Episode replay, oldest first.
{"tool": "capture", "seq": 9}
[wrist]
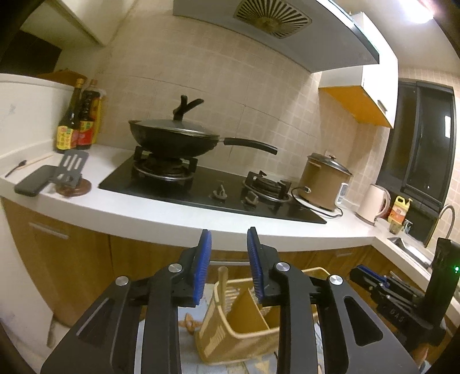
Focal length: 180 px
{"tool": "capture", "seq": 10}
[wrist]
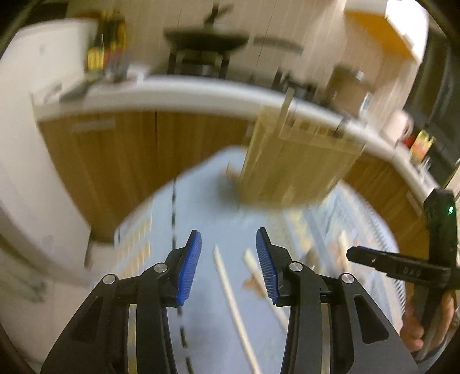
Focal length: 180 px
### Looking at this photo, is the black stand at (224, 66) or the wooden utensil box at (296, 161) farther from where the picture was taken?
black stand

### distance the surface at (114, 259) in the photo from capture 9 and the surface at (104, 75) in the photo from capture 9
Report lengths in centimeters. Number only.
83.5

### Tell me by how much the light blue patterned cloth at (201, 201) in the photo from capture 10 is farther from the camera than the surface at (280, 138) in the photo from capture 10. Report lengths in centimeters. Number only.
9.0

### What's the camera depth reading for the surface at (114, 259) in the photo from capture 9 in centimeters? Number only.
31.5

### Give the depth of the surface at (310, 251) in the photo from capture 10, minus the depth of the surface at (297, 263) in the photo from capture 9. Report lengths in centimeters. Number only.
-24.5

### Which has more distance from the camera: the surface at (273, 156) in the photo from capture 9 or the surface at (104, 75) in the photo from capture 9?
surface at (273, 156) in the photo from capture 9

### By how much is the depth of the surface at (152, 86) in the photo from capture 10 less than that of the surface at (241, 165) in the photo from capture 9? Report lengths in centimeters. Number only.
64.7

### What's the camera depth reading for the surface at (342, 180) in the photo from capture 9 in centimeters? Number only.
73.9

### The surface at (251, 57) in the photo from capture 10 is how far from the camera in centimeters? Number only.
73.9

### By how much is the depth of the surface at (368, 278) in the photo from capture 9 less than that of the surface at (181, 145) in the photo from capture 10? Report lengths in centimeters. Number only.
30.1

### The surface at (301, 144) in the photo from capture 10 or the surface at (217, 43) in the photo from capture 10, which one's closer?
surface at (301, 144) in the photo from capture 10

